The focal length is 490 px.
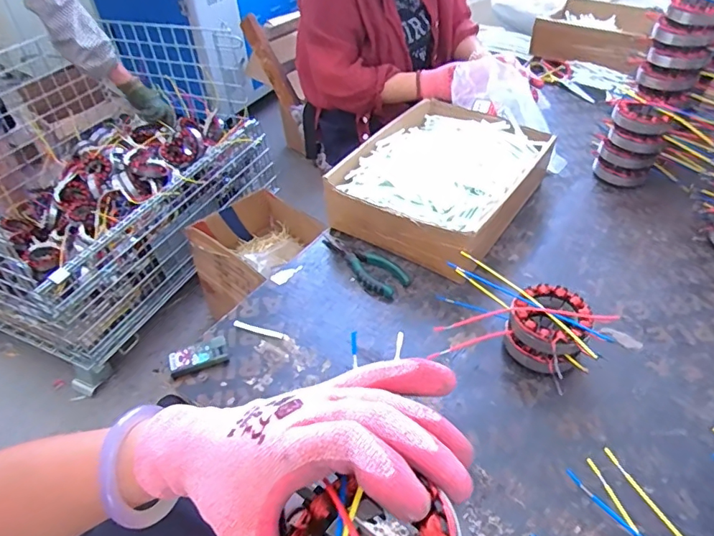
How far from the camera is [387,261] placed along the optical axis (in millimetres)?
709

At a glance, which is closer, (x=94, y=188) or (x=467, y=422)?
(x=467, y=422)

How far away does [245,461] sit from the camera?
9.23 inches

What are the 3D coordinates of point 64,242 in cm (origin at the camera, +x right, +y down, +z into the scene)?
(-74.8, -6.5, 125.4)

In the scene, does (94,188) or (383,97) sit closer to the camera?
(383,97)

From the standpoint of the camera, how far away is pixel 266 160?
1554mm

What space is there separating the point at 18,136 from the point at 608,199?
1737 millimetres

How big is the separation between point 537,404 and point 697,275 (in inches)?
13.18

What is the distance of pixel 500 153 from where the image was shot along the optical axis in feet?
2.525

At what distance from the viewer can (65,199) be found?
134.7 cm

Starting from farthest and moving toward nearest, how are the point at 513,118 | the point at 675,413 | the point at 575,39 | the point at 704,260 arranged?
the point at 575,39 → the point at 513,118 → the point at 704,260 → the point at 675,413

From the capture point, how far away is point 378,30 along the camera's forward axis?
3.387 feet

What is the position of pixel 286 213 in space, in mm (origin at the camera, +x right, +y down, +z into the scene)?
(-195, -150, 1356)

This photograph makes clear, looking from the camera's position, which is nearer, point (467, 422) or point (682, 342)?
point (467, 422)

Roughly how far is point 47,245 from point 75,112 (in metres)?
0.613

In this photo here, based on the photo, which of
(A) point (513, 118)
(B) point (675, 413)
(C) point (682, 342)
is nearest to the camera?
(B) point (675, 413)

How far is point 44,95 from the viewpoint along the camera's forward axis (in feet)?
5.144

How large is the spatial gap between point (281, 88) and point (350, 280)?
79.8cm

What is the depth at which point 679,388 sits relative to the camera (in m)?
0.544

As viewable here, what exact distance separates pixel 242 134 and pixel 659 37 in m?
1.050

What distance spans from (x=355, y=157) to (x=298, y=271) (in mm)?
196

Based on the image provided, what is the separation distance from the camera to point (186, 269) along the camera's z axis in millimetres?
1339

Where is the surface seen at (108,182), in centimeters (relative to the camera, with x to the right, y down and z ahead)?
(-65.0, -22.5, 128.7)
